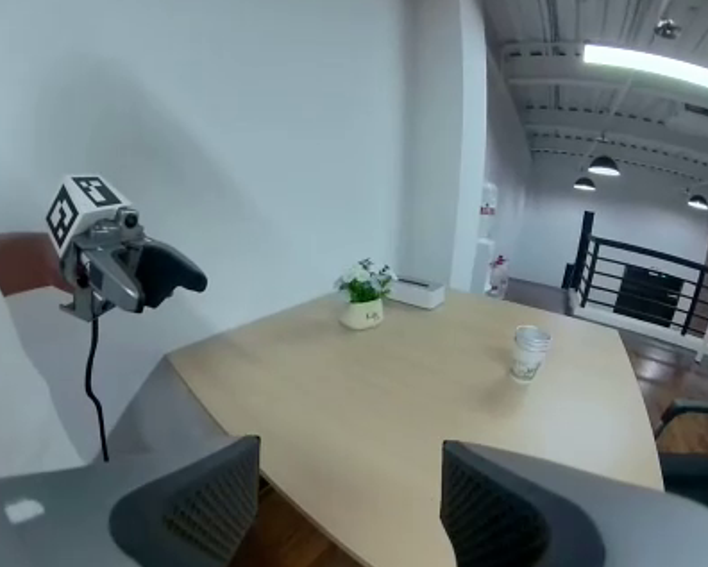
Which is at a greater distance from the camera, the cup at 530,353 or the point at 505,120?
a. the cup at 530,353
b. the point at 505,120
b
Taking 640 millimetres as the threshold, is the point at 320,145 beyond it from the camera?
a. No
b. Yes
b
Work out how far the point at 254,272 is from the cup at 530,353.
a. 717 millimetres
b. 1461 millimetres
a
Please report the distance between the lens and the point at 506,160.
a. 1812 millimetres
b. 3243 millimetres
c. 5803 millimetres
b
Q: distance between the point at 245,74 and the point at 290,353?
a. 1622 millimetres
b. 744 millimetres
b
is the point at 558,365 closer than 940 millimetres to the camera
a. Yes
b. No
a
